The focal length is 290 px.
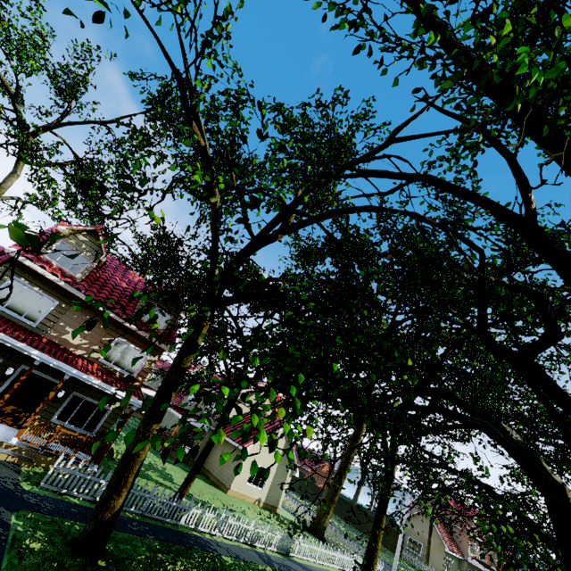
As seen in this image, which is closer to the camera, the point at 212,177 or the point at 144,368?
the point at 212,177

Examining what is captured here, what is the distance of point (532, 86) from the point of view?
2.80 metres

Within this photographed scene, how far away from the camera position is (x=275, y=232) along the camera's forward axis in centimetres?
835

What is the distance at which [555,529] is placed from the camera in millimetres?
3512

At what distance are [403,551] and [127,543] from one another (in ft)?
136

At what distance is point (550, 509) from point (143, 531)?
1269 cm

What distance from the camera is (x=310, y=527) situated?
78.3ft

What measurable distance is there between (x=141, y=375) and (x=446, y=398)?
14585 millimetres

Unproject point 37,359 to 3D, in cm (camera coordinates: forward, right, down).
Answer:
(1128, -982, 291)

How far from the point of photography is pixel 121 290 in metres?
16.2

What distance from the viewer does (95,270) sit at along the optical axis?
51.5 ft

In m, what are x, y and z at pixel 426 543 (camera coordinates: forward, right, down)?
(37.81, 18.73, 34.21)

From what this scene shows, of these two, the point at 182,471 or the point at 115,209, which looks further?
the point at 182,471

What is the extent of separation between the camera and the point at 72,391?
13430mm

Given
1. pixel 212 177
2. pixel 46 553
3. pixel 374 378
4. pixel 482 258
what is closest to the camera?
pixel 482 258

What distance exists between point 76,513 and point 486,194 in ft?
53.5

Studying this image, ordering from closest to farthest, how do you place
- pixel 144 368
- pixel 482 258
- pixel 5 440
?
pixel 482 258
pixel 5 440
pixel 144 368

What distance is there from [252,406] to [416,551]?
52079 millimetres

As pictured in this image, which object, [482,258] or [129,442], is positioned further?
[482,258]

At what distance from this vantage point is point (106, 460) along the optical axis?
15.5m

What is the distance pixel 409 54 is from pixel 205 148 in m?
4.66

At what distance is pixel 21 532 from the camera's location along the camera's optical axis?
749 cm

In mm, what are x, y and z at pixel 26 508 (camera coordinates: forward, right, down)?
(8430, -7653, 6573)
